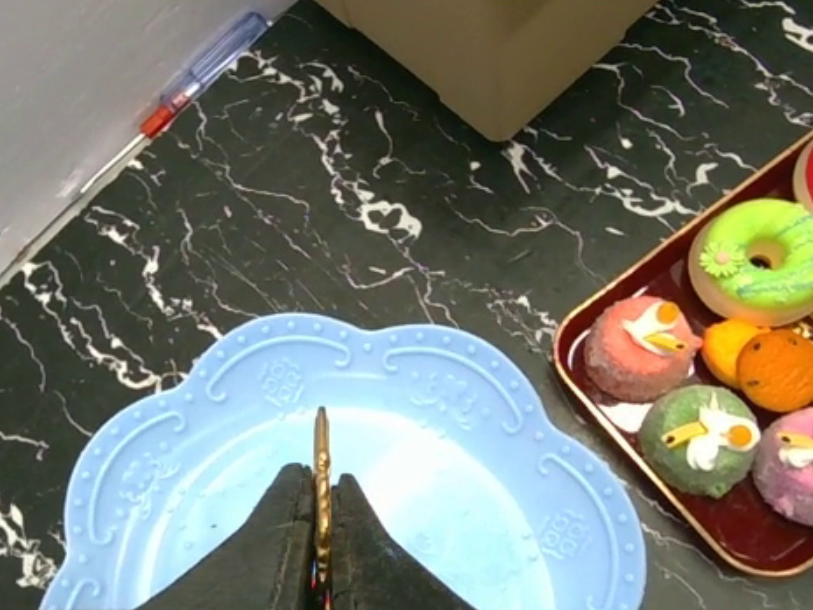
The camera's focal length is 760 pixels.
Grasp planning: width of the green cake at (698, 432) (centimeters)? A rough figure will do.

5 cm, roughly.

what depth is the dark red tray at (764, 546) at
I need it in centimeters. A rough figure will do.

That's 37 cm.

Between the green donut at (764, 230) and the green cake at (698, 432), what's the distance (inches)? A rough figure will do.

Approximately 5 in.

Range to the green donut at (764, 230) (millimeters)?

The green donut at (764, 230) sits about 390 mm away.

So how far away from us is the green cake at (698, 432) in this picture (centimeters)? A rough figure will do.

Looks like 36 cm.

